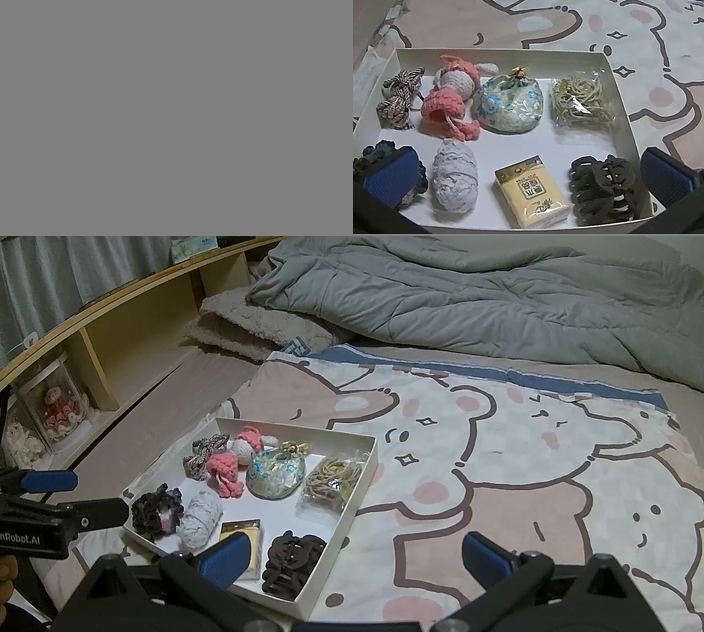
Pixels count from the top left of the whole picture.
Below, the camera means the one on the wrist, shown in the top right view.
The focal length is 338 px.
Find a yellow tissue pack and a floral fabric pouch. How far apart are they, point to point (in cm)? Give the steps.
Yellow tissue pack: pixel (533, 193), depth ≈ 32.4 cm
Floral fabric pouch: pixel (513, 108), depth ≈ 41.9 cm
Gap across the image ≈ 8.1 cm
Depth gap = 41.9 − 32.4 = 9.5 cm
Total distance = √(gap across the image² + depth gap²) = √(8.1² + 9.5²) = 12.5 cm
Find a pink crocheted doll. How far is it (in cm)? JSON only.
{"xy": [450, 104], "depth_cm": 38.6}
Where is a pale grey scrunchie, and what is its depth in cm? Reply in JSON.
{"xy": [455, 178], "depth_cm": 31.9}
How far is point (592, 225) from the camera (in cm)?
29.0
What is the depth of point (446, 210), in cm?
32.8
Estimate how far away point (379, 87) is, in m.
0.417
